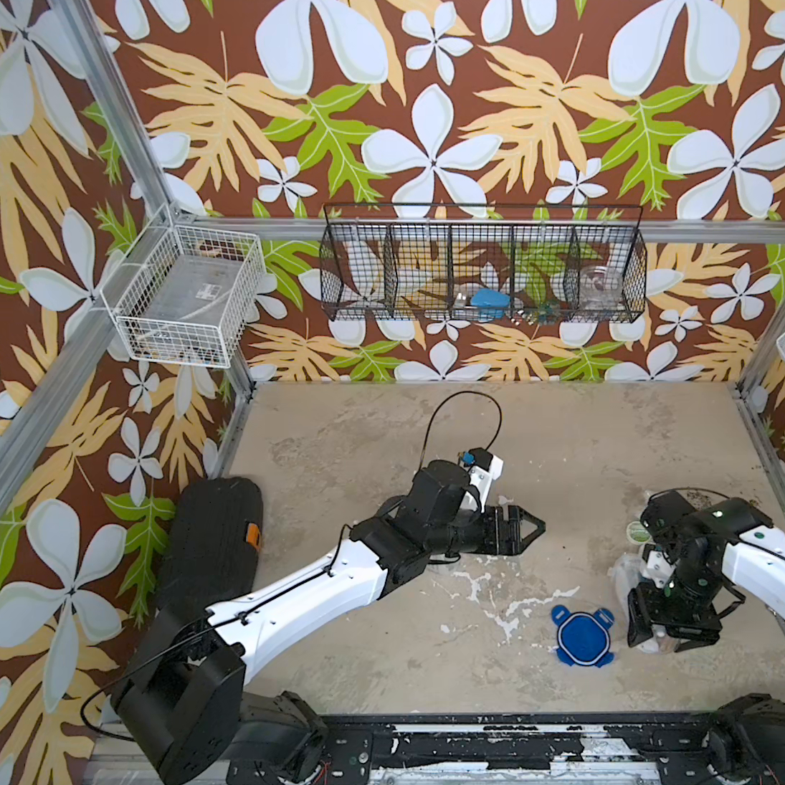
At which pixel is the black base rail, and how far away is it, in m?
(669, 750), 0.760 m
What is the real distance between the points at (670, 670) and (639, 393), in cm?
61.7
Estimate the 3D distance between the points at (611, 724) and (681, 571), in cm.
29.4
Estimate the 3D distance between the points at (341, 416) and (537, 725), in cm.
72.9
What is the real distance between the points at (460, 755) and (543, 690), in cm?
15.5
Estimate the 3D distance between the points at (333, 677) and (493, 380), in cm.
73.5
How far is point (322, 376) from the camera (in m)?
1.26
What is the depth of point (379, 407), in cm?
120.2
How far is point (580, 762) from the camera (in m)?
0.76
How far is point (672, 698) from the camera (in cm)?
81.4
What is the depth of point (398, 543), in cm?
60.6
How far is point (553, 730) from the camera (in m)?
0.79
